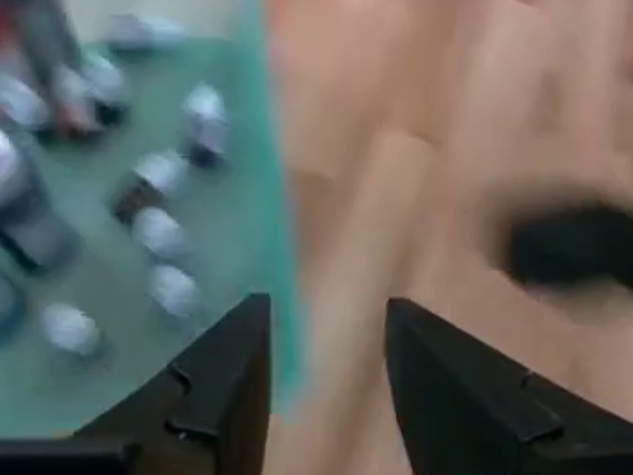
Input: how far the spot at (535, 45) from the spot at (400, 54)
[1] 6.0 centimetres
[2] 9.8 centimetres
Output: 2
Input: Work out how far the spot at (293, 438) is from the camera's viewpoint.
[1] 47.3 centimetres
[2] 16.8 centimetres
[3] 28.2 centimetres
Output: 3
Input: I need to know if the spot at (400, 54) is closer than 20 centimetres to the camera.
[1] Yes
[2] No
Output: 2
